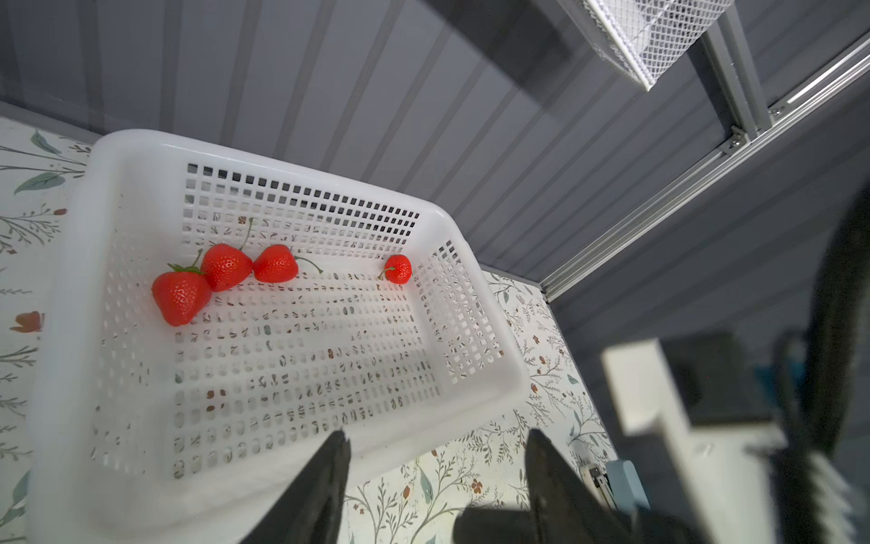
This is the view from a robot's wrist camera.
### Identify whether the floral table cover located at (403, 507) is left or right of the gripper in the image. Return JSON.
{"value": "left"}

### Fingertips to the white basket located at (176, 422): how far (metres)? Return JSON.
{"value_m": 0.238}

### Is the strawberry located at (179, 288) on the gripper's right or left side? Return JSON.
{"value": "left"}

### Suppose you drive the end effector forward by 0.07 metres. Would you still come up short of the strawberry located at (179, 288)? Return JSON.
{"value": true}

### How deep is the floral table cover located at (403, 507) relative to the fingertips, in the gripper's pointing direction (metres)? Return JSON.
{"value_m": 0.101}

